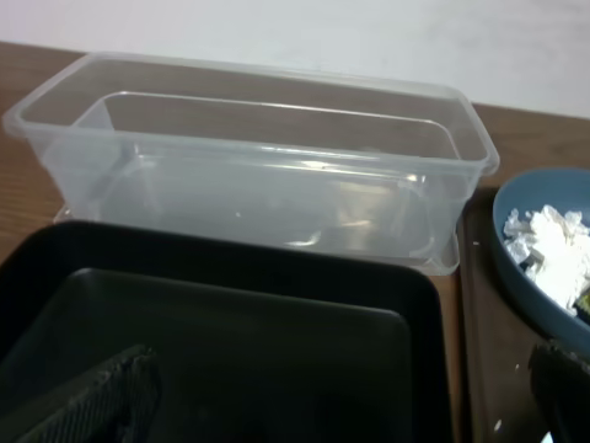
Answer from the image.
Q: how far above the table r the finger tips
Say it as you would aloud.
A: Sixteen centimetres.
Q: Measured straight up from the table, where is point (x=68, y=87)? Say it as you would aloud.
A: Ten centimetres.
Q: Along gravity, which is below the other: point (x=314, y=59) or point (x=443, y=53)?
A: Point (x=314, y=59).
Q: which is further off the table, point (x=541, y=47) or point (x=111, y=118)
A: Point (x=541, y=47).
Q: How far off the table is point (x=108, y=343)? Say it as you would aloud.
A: Zero centimetres.
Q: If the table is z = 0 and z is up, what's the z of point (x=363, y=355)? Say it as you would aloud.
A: Zero centimetres.
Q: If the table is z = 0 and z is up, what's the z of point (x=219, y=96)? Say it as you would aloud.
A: Seven centimetres.
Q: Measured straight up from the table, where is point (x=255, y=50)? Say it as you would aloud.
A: Three centimetres.
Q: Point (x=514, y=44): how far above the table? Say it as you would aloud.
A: Nine centimetres.
